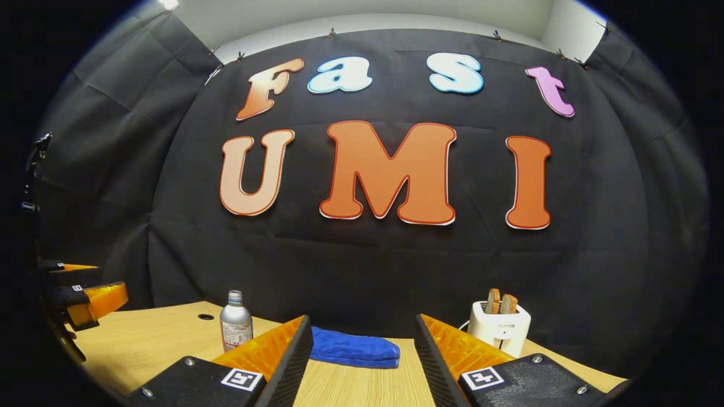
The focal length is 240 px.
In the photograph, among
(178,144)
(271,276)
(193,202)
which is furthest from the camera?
(178,144)

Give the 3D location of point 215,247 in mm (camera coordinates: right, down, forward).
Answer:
(-542, 177, 723)

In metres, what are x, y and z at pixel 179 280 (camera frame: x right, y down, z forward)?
(-0.753, 0.342, 0.684)

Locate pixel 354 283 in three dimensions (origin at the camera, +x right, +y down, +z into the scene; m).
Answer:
(-0.022, 0.264, 0.641)

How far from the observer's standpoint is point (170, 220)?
742 mm

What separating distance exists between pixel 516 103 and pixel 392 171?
540mm

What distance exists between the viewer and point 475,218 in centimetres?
59.8

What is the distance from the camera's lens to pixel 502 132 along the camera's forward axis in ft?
1.966

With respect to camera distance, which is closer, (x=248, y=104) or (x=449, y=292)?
(x=449, y=292)

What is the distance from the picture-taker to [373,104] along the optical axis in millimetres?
721

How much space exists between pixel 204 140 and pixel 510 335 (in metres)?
1.276

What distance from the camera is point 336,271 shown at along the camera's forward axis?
0.651 metres

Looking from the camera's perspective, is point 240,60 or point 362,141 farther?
point 240,60

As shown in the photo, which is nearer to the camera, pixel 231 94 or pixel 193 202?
pixel 193 202

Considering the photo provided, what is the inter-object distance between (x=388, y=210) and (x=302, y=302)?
42.0 centimetres

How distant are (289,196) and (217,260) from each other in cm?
39.9

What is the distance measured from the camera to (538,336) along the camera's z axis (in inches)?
18.89

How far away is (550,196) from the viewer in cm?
53.6

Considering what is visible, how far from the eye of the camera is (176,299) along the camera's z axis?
631 mm

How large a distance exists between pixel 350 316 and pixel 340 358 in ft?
0.606

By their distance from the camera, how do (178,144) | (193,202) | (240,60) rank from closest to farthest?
(193,202) → (178,144) → (240,60)

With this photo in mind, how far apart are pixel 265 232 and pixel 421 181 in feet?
1.694

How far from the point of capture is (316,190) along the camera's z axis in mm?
689
